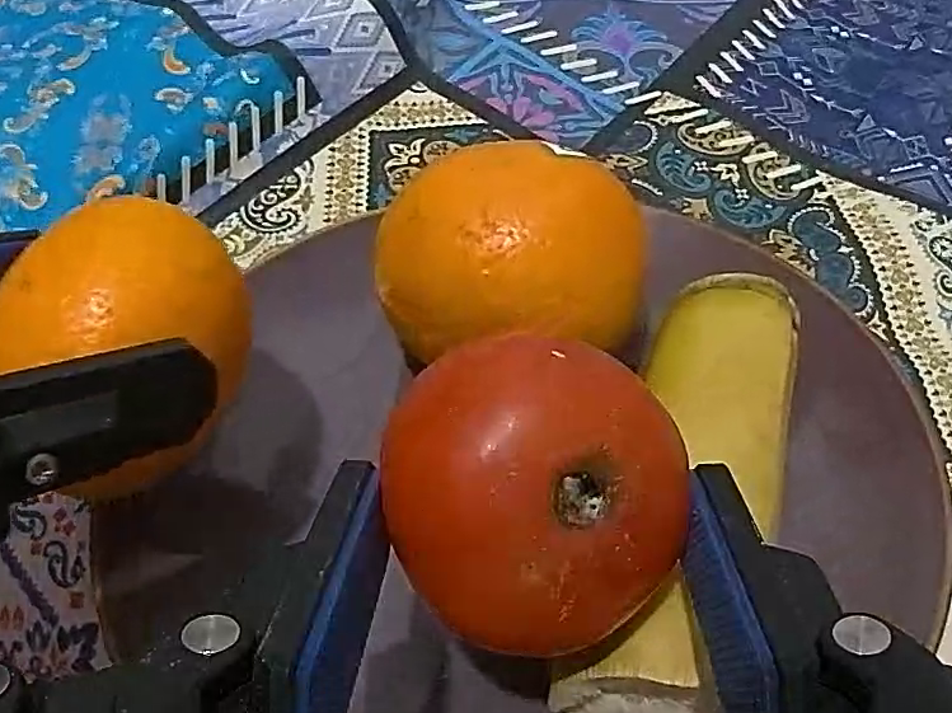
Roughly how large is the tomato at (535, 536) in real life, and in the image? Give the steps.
Real span ≈ 4.6 cm
Edges: (535, 337), (535, 655)
Apparent span = 655 − 337 = 318 px
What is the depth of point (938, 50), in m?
0.290
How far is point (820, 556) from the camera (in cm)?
15.5
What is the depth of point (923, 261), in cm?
22.9
